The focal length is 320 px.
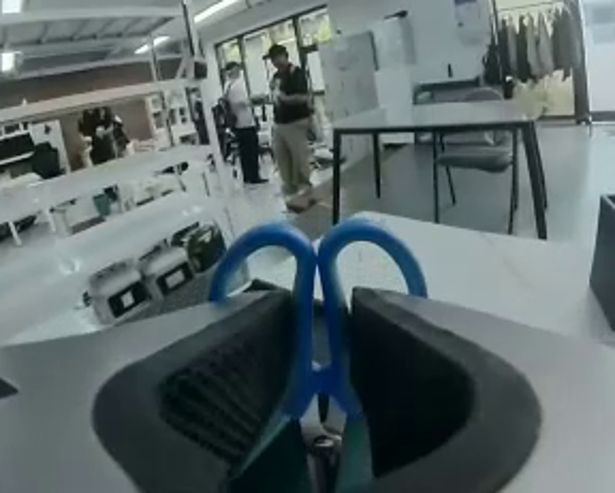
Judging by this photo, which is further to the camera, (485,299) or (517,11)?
(517,11)

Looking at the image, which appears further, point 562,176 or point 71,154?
point 71,154

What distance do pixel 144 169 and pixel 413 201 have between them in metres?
1.862

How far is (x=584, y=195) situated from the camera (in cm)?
188.1

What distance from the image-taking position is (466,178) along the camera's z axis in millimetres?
2544

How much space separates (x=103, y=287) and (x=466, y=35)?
437.1 cm

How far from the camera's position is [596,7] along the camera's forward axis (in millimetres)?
2111

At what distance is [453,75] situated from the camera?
342.3cm

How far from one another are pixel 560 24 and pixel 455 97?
149.7cm

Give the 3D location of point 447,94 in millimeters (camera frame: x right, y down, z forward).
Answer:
(1745, -1768, 3406)

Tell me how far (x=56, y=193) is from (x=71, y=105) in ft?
1.390

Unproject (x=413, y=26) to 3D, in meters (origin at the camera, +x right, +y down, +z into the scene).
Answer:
(1.417, -2.795, 3.370)

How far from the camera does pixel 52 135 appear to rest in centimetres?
452.6

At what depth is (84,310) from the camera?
2.067m

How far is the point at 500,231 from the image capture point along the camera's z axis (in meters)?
1.752

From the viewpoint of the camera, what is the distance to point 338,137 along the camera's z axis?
5.763ft

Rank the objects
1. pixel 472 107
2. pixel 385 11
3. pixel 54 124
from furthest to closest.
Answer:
pixel 54 124, pixel 385 11, pixel 472 107

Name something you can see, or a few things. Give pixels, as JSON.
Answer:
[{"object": "scissors", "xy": [319, 259]}]
